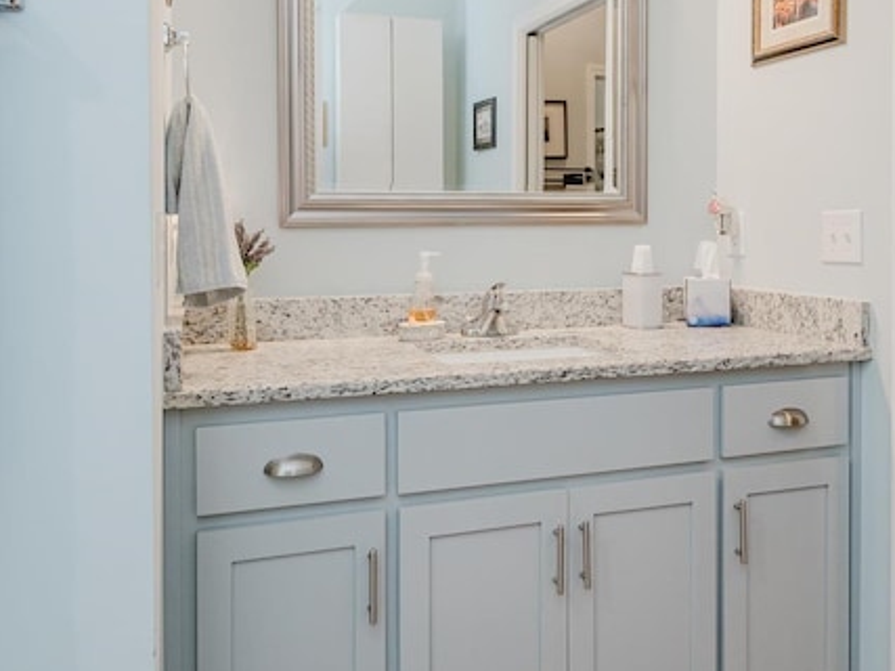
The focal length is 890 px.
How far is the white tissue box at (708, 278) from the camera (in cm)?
231.8
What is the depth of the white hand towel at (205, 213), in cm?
167.1
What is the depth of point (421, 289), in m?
2.15
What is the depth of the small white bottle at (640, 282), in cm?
230.7
